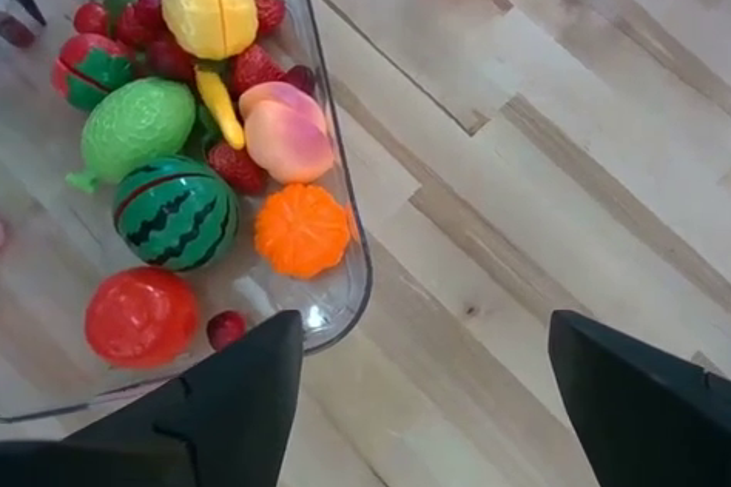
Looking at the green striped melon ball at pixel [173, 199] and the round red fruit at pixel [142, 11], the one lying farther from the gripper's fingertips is the round red fruit.
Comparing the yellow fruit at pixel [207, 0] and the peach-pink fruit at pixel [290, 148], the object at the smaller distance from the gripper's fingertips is the peach-pink fruit.
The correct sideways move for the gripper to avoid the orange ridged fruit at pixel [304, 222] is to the right.
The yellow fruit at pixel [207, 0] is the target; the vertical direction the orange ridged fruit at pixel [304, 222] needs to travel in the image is up.
